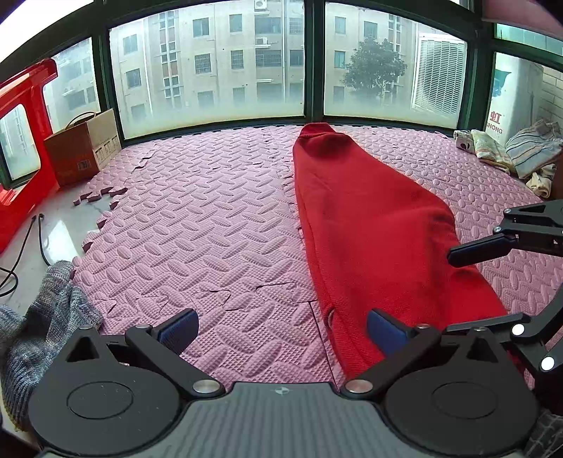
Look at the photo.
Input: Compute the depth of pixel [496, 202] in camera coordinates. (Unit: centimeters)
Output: 35.6
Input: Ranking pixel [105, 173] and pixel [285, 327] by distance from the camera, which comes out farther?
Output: pixel [105, 173]
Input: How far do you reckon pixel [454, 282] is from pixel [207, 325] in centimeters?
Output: 19.8
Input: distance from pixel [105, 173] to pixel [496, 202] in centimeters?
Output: 80.8
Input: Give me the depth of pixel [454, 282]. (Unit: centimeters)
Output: 17.4
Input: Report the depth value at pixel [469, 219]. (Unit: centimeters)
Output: 30.8
